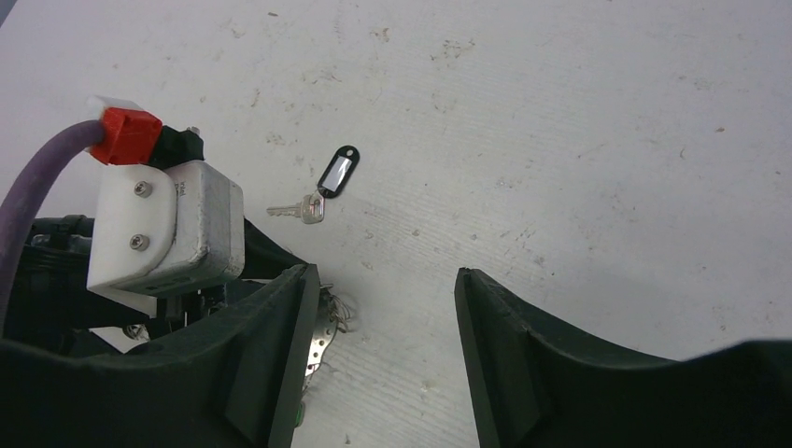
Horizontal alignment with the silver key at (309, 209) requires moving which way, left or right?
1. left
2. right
1. left
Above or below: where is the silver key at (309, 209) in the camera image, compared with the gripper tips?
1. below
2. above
2. above
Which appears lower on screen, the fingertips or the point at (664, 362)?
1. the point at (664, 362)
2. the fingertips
1. the point at (664, 362)
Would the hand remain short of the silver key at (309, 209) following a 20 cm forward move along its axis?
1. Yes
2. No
2. No
